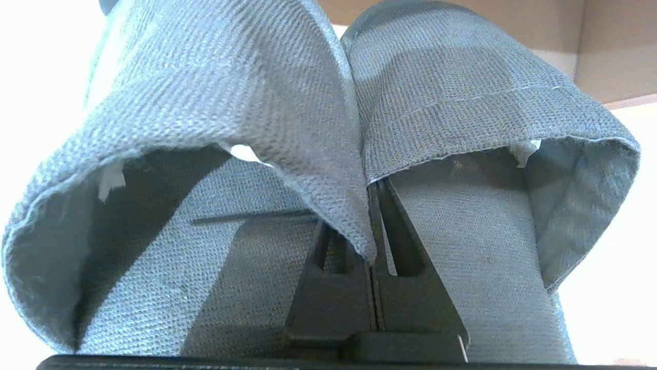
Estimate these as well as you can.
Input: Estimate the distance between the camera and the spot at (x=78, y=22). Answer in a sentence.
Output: It's 44.1 cm away.
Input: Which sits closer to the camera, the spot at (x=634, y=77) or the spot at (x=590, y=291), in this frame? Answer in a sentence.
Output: The spot at (x=634, y=77) is nearer.
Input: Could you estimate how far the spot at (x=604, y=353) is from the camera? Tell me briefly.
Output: Depth: 60.3 cm.
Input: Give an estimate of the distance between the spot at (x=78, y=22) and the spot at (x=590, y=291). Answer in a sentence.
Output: I get 90.7 cm.
